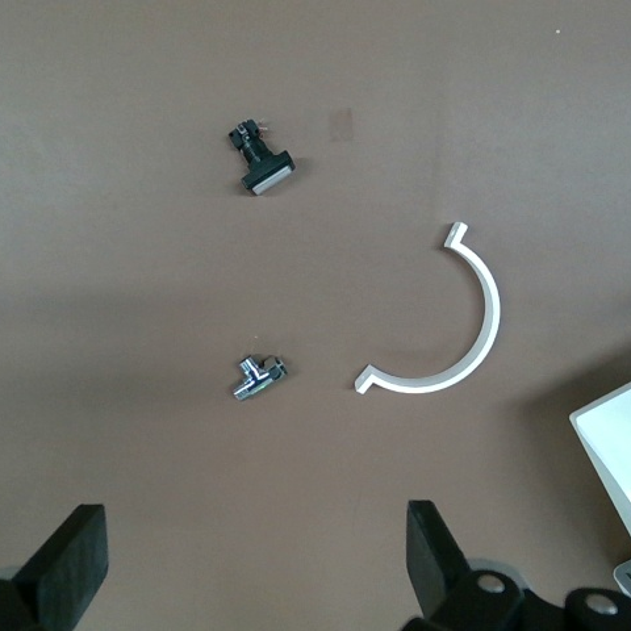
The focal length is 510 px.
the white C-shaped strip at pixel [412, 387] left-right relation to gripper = right
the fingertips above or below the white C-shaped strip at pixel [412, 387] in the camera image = below
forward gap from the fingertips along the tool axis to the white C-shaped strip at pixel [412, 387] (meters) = 0.352
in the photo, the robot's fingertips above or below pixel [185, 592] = above
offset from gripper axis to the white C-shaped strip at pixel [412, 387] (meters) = 0.132 right, then 0.036 down
